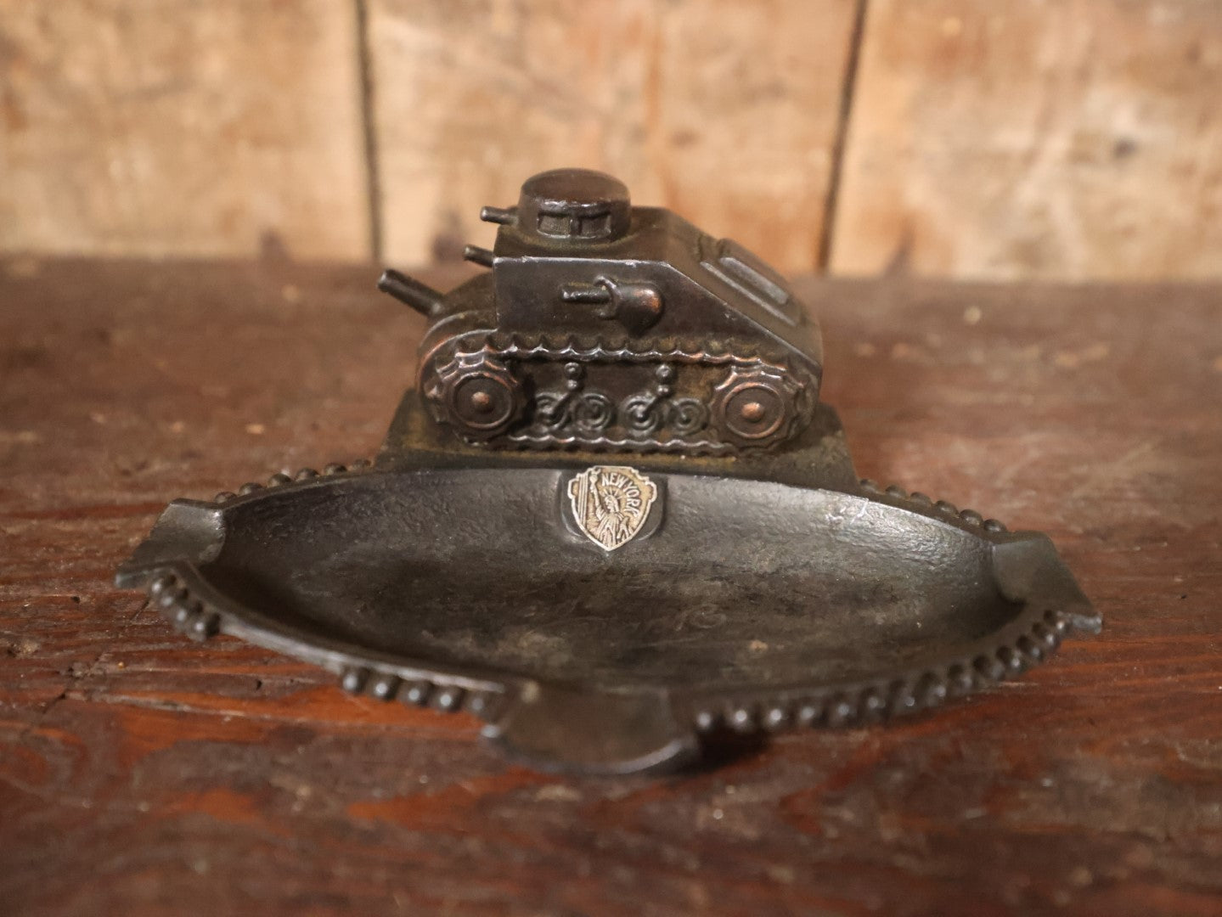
Question: The cast metal ashtray — depth? Reply in plain English.
Answer: 270 mm.

Question: The statue of liberty relief — depth? Reply in plain English.
Answer: 270 mm.

Question: The tank figurine — depth? Reply in plain English.
Answer: 268 mm.

Question: The tank track — depth? Reply in plain English.
Answer: 274 mm.

Question: The tank road wheel at pixel <754, 407> — depth? Reply in plain English.
Answer: 268 mm.

Question: The spot at pixel <512, 713> — depth? Reply in plain English.
Answer: 223 mm.

Question: For this photo, is the spot at pixel <844, 767> or the spot at pixel <1127, 476> closer to the camera? Reply in plain English.
Answer: Closer: the spot at pixel <844, 767>

